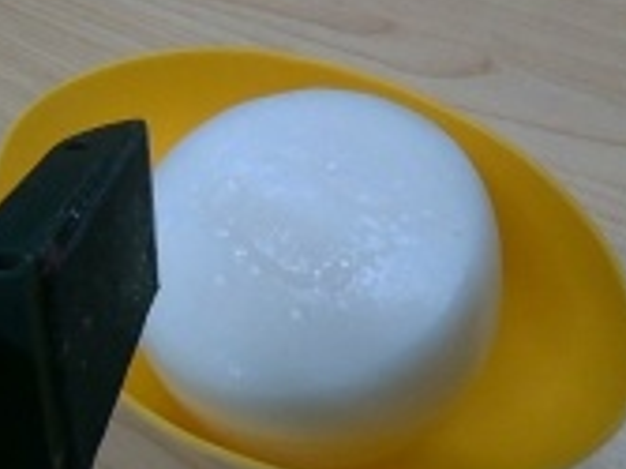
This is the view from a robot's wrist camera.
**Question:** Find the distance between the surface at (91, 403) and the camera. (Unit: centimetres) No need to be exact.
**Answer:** 8 centimetres

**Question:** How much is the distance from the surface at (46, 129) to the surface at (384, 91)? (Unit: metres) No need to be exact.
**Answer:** 0.07 metres

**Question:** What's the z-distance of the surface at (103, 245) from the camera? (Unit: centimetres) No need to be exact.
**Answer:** 8 centimetres

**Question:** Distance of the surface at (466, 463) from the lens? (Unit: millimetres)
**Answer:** 134 millimetres

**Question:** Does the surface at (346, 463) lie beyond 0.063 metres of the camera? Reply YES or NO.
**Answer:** YES

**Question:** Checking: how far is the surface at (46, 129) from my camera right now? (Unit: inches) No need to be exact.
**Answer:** 7 inches

